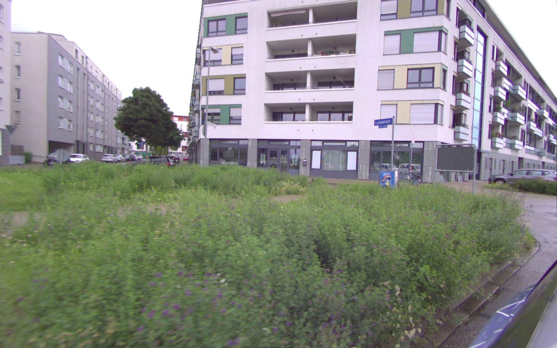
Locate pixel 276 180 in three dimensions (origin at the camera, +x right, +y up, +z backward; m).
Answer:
(0.10, -0.46, -13.86)

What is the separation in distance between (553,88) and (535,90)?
16.6 m

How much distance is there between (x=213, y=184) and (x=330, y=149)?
16918 millimetres

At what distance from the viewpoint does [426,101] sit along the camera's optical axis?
23182mm

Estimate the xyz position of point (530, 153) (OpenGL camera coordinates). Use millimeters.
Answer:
(41047, 2602, -46257)

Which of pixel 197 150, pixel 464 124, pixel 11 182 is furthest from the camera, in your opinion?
pixel 197 150

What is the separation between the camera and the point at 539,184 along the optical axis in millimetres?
18502

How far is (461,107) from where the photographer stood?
25935 mm

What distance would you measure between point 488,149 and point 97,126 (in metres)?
65.0

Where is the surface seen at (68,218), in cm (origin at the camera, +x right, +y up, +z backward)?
(-254, -56, -354)

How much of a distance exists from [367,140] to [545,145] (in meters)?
54.8

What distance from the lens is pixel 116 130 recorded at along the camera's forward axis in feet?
93.3

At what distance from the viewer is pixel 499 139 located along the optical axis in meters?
32.5

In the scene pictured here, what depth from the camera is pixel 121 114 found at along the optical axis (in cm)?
2809

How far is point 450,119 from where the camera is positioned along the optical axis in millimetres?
24322

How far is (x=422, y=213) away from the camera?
5002 mm

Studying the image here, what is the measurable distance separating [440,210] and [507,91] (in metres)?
44.8

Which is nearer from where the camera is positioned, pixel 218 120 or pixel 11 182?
pixel 11 182

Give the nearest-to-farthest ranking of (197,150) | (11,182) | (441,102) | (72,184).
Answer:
(72,184), (11,182), (441,102), (197,150)

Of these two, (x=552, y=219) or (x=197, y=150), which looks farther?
(x=197, y=150)

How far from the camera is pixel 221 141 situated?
28.5m

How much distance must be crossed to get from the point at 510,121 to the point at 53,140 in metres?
60.6
